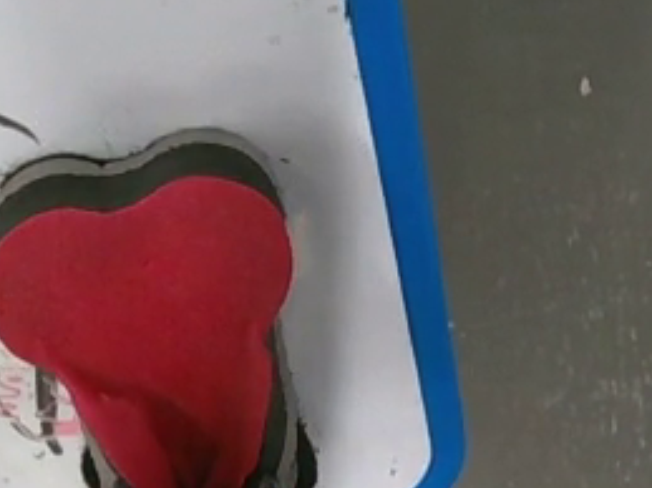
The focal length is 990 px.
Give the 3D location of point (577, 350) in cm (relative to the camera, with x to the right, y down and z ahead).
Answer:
(5.0, 2.2, 20.1)

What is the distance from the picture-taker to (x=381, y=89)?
149mm

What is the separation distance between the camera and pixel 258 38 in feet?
0.468

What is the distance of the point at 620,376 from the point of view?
0.658 ft

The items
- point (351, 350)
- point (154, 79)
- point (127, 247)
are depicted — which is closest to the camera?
point (127, 247)

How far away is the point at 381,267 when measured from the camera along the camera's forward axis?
6.39 inches

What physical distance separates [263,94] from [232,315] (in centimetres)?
3.8

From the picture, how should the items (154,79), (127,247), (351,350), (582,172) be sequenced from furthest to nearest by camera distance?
(582,172)
(351,350)
(154,79)
(127,247)

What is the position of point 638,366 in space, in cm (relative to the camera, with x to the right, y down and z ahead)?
(6.2, 2.5, 20.0)

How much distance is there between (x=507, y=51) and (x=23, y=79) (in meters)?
0.099

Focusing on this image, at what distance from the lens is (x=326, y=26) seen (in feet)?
0.474

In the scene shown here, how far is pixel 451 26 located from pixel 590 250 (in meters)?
0.051

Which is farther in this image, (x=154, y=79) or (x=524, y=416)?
(x=524, y=416)

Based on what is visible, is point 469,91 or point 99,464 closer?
point 99,464

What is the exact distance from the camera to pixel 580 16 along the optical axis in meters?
0.198

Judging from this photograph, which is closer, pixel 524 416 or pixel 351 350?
pixel 351 350

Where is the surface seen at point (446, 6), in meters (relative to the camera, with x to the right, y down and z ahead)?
(0.023, -0.045, 0.199)

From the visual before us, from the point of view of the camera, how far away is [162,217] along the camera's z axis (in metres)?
0.119

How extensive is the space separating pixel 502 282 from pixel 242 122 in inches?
3.03

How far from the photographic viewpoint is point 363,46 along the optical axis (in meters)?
0.147

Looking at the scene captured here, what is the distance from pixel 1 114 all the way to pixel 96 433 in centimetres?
4.9

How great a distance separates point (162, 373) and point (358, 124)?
5.1 cm

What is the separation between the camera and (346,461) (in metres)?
0.173
